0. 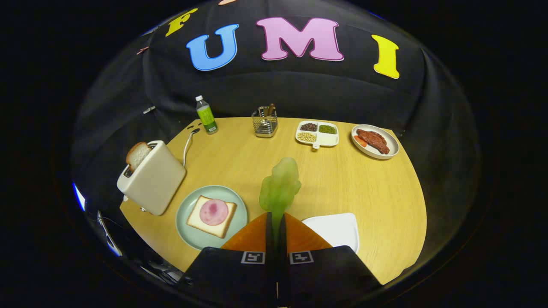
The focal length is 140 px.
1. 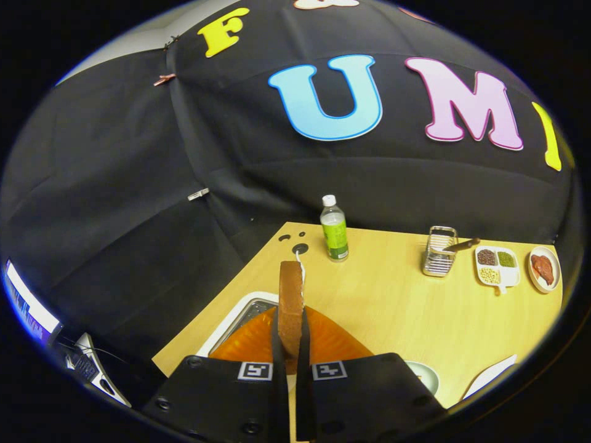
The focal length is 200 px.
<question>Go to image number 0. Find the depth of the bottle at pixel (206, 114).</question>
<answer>21.6 inches.</answer>
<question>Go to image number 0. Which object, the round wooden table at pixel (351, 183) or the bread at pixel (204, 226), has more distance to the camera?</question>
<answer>The round wooden table.</answer>
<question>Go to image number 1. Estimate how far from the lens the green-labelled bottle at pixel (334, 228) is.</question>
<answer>19.6 inches.</answer>
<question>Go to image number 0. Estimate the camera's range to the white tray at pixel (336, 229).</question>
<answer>10.1 inches.</answer>
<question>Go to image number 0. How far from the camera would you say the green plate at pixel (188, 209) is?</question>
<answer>12.1 inches.</answer>
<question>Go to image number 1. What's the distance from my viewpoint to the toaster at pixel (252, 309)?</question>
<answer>11.5 inches.</answer>
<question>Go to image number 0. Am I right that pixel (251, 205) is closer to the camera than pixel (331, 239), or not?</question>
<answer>No.</answer>
